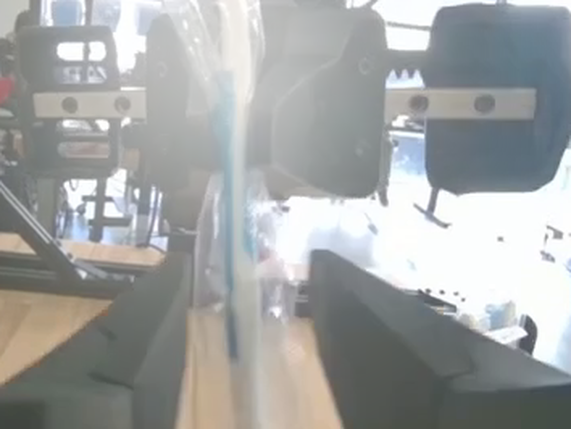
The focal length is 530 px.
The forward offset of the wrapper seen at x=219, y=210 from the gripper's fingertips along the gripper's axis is 0.8 centimetres.
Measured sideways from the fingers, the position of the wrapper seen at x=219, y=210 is 0.8 centimetres to the left.
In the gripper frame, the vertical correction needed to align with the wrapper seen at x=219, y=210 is 1.1 centimetres up.
